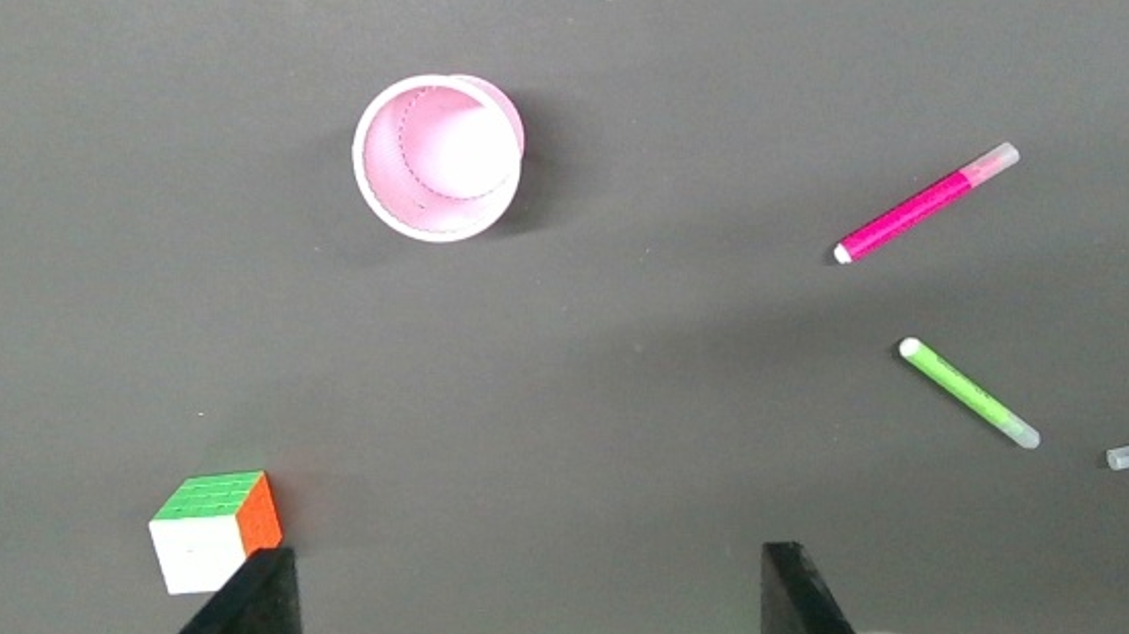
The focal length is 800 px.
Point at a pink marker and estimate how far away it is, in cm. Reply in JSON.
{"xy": [1001, 156], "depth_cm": 52.6}
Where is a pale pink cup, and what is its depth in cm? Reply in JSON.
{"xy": [438, 140], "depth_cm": 51.5}
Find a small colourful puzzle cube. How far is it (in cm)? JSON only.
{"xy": [219, 518], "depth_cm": 53.8}
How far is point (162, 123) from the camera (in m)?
0.51
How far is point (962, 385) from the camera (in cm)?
56.3
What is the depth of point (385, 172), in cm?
46.5
